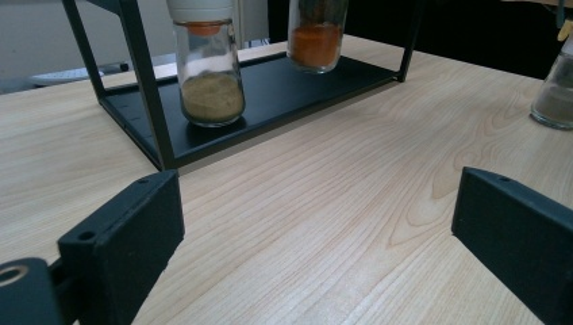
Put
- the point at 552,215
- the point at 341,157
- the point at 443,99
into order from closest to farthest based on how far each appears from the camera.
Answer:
the point at 552,215
the point at 341,157
the point at 443,99

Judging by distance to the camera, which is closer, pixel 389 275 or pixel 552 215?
pixel 552 215

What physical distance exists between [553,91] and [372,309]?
381 millimetres

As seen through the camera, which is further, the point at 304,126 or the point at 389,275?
the point at 304,126

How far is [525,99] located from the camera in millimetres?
453

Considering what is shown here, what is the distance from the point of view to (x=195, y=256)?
0.20 m

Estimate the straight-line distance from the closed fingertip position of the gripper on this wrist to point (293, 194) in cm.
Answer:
14.6

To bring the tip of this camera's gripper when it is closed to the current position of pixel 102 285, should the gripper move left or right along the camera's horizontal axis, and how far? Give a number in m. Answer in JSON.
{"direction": "left", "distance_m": 0.047}

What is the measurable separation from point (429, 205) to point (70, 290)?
25.6cm

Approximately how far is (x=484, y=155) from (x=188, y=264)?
12.57 inches

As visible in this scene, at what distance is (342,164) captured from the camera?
298 millimetres

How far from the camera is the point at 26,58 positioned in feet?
4.12

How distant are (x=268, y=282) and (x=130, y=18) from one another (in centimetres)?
19.4

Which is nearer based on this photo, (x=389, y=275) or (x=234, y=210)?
(x=389, y=275)

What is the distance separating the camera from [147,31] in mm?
1506

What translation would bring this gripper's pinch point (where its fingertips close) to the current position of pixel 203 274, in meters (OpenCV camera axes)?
(-0.063, 0.064, 0.076)

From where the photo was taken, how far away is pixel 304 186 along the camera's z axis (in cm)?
26.8

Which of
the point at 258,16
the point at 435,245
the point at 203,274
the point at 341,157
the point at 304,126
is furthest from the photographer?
the point at 258,16

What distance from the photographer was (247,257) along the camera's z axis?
201 mm

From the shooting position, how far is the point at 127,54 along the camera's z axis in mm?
1503

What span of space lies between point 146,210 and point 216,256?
13.8 centimetres

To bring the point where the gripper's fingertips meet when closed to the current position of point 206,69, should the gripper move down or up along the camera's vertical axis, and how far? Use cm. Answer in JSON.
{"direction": "up", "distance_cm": 10.0}

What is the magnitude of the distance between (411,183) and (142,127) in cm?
29.0

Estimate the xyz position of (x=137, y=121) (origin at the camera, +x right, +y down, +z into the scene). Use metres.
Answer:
(-0.173, -0.048, 0.338)

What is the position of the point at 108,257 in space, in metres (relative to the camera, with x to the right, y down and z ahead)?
(-0.037, 0.020, 0.060)

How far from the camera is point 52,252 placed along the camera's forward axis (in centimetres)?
19.9

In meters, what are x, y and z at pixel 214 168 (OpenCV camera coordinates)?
(-0.070, 0.005, 0.285)
